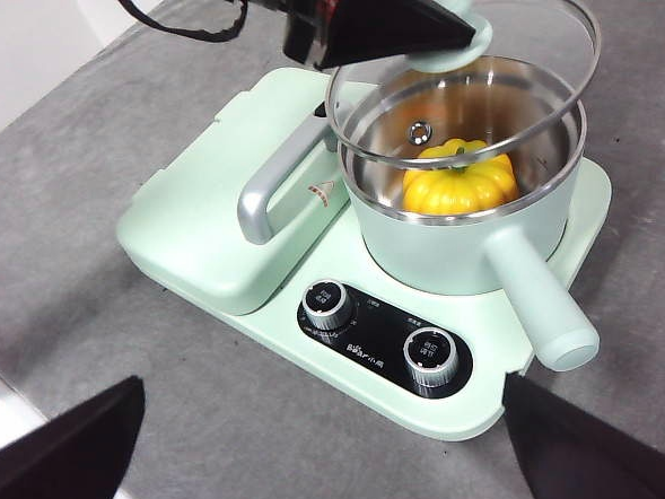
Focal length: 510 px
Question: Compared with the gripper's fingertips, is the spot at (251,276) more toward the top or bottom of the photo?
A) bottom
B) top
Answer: B) top

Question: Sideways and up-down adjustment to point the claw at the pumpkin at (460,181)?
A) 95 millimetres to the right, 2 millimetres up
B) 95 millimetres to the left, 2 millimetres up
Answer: A) 95 millimetres to the right, 2 millimetres up

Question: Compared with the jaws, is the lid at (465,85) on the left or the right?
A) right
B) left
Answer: A) right

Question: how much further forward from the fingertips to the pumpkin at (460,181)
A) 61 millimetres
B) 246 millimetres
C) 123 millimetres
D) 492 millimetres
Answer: B) 246 millimetres

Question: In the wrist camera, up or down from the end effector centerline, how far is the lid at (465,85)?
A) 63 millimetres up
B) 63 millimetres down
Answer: A) 63 millimetres up

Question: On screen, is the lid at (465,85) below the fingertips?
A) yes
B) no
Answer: B) no

